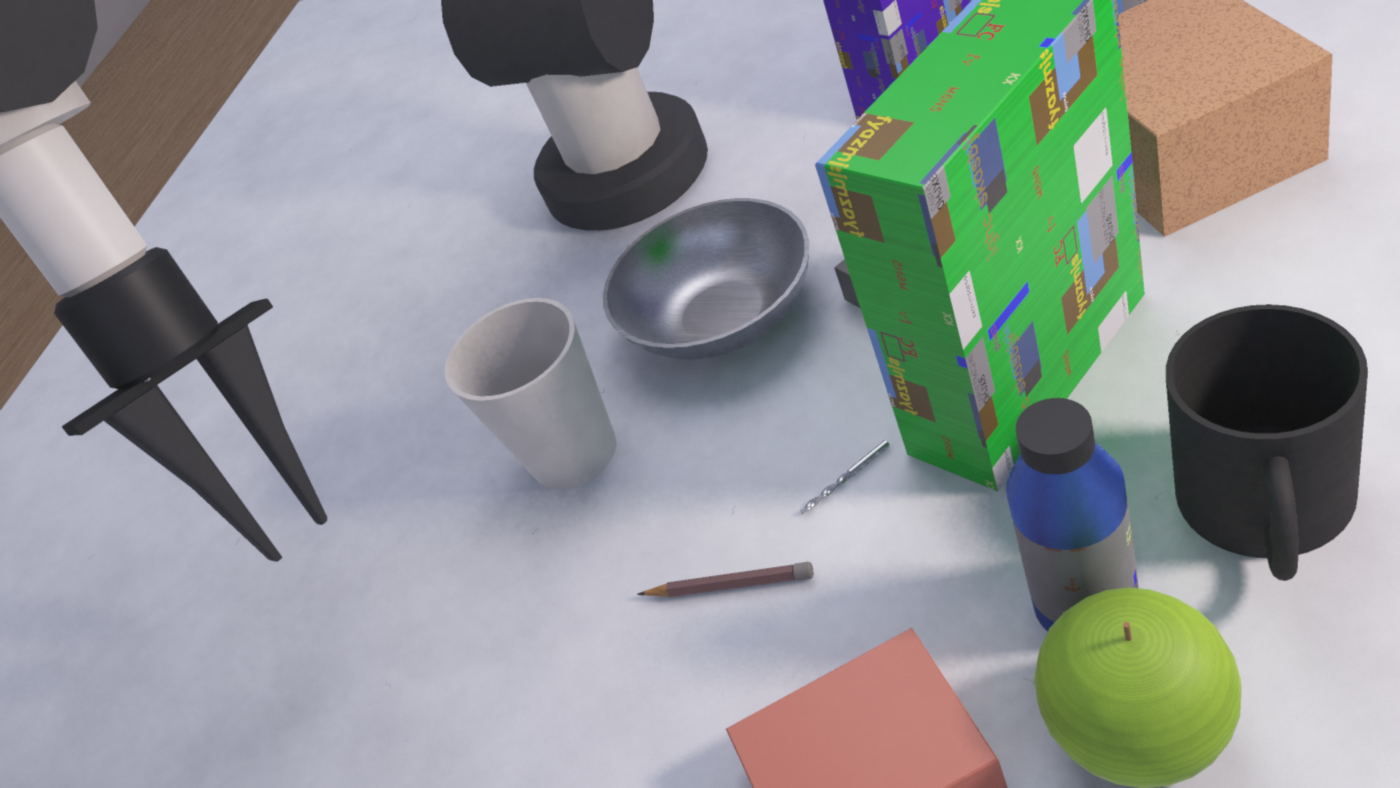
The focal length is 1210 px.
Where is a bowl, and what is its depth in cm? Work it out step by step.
Position in the image: (708, 278)
Edge pixels: (614, 327), (806, 231)
Size in pixels = sqrt((806 - 614)**2 + (327 - 231)**2) = 215 px
Actual size ~ 13.8 cm
Distance from the camera = focal length * actual size / size in pixels = 1210 * 13.8 / 215 = 77.7 cm
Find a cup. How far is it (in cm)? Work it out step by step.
Position in the image: (545, 409)
Edge pixels: (480, 318), (611, 457)
Size in pixels = sqrt((611 - 480)**2 + (457 - 318)**2) = 191 px
Actual size ~ 11.4 cm
Distance from the camera = focal length * actual size / size in pixels = 1210 * 11.4 / 191 = 72.2 cm
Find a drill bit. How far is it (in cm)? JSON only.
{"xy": [848, 474], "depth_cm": 67.0}
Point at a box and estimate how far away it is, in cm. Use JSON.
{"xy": [1218, 105], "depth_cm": 67.0}
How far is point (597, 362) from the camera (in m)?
0.811
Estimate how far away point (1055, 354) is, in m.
0.633
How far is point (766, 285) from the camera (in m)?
0.802
